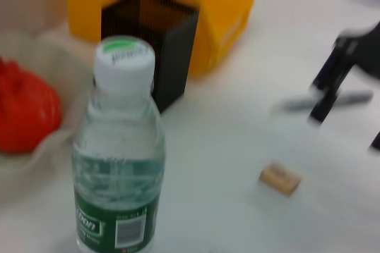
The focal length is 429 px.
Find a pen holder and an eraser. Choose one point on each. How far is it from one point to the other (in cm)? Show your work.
Pen holder: at (161, 42), depth ≈ 39.3 cm
Eraser: at (280, 178), depth ≈ 39.7 cm
Gap in the image plane ≈ 16.6 cm
Depth gap = 39.7 - 39.3 = 0.4 cm
Distance = sqrt(gap in the image plane^2 + depth gap^2) = sqrt(16.6^2 + 0.4^2) = 16.6 cm
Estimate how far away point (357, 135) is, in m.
0.461
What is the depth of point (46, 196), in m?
0.372
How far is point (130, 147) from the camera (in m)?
0.239
